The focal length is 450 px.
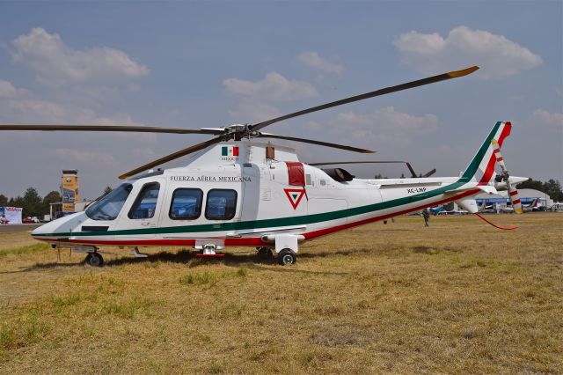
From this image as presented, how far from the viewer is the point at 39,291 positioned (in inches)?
293

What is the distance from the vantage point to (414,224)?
35906 mm

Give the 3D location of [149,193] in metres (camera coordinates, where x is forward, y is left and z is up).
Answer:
(11.02, 3.21, -0.14)

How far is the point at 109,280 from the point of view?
824cm

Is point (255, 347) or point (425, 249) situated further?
point (425, 249)

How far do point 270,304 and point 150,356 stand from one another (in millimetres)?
2414

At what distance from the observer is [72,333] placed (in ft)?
16.2

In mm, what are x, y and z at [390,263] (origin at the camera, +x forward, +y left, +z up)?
(10789, -2596, -1818)

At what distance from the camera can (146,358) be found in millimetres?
4121

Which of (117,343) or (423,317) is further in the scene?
(423,317)

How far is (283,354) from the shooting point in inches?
164

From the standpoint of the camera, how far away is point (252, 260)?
12.3 meters

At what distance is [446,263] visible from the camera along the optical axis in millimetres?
10352

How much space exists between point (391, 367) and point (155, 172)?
8816mm

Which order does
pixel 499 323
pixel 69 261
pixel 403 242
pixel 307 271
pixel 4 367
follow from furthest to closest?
pixel 403 242 → pixel 69 261 → pixel 307 271 → pixel 499 323 → pixel 4 367

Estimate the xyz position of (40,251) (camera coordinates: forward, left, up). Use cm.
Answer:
(1609, 861, -227)

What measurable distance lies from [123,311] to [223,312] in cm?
128

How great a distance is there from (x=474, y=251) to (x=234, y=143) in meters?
7.43

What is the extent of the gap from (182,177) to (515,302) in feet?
25.8

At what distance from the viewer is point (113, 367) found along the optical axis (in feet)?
12.8

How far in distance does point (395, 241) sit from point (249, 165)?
773cm

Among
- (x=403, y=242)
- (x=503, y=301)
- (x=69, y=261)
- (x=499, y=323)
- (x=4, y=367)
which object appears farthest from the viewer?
(x=403, y=242)

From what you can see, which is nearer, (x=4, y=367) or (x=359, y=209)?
(x=4, y=367)
